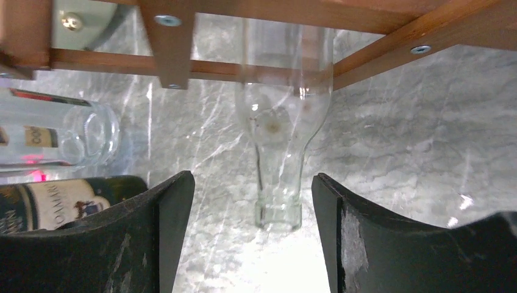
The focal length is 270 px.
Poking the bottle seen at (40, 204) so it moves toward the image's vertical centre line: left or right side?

left

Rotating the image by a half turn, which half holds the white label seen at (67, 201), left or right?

right

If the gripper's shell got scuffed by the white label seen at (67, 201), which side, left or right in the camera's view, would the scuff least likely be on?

right

